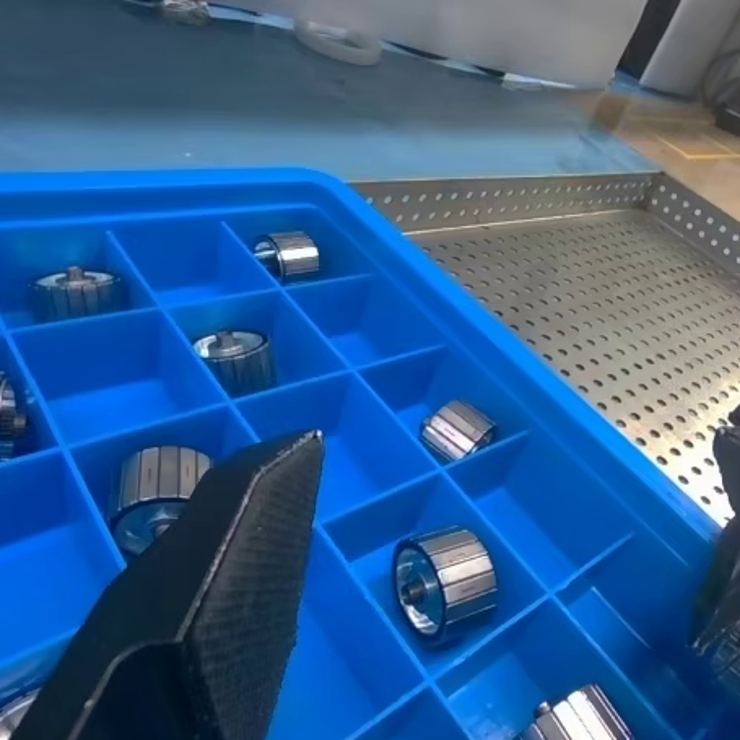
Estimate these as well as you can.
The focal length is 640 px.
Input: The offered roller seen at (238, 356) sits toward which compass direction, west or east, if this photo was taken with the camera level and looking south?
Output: East.
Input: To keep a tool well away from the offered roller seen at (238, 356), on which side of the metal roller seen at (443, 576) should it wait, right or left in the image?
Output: Right.
